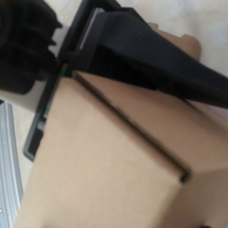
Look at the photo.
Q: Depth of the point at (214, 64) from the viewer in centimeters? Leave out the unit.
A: 15.5
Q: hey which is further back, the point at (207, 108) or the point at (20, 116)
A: point at (20, 116)
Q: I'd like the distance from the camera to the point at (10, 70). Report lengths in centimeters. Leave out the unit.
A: 7.9
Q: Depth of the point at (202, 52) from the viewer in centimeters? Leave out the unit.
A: 16.3
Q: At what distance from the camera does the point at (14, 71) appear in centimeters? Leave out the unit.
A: 8.2
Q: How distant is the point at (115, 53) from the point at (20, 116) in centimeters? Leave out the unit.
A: 31.8
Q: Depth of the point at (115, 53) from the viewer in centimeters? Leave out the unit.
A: 10.8
